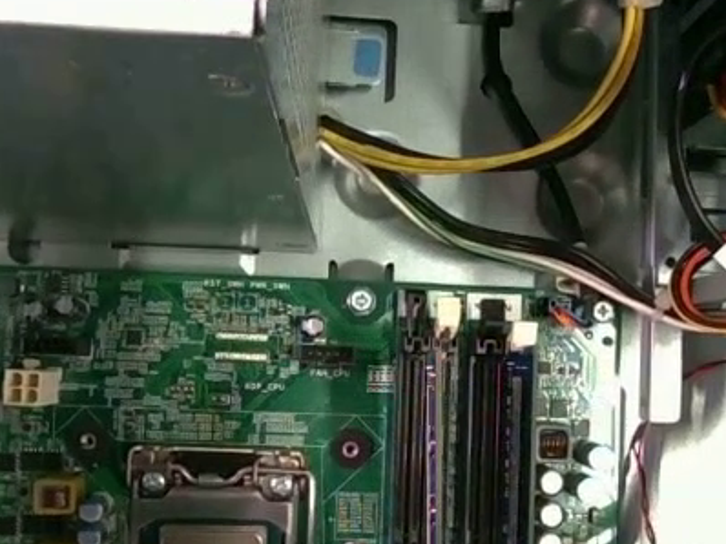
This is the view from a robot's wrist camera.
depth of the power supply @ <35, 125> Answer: About 108 mm.
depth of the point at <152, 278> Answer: About 214 mm.
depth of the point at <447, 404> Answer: About 205 mm.
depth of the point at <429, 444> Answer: About 205 mm.
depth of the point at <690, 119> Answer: About 212 mm.
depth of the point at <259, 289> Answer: About 215 mm.
